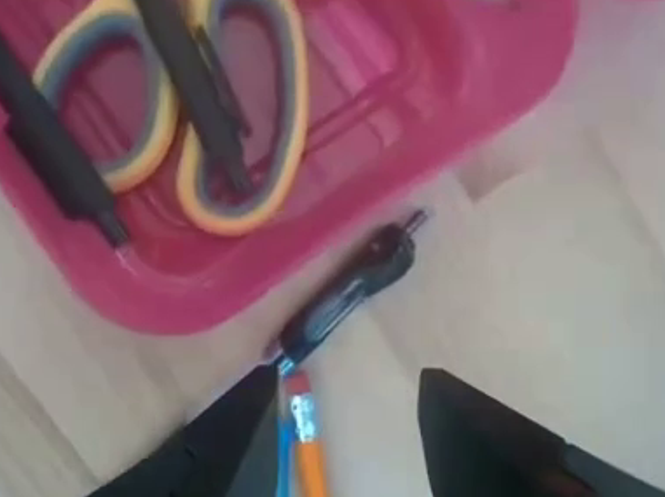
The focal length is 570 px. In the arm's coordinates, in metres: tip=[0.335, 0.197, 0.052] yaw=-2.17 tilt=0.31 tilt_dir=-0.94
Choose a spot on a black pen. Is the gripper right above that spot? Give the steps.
Black pen: at (339, 302)
Going straight down, the gripper lands at: (307, 347)
Error right in the picture: about 0.009 m
Error up in the picture: about 0.013 m
Picture right, in the arm's axes = (cos(yaw), sin(yaw)) = (cos(-2.17), sin(-2.17)) = (-0.564, -0.826)
Picture up, in the arm's axes = (-sin(yaw), cos(yaw)) = (0.826, -0.564)
Move = error right * picture right + error up * picture up = 0.009 * (-0.564, -0.826) + 0.013 * (0.826, -0.564) = (0.006, -0.015) m
New position = tip + move = (0.335, 0.197) + (0.006, -0.015) = (0.341, 0.182) m
Distance to move = sqrt(0.006^2 + (-0.015)^2) = 0.016 m
Lined up (within 0.02 m)? 0.016 < 0.02, so yes
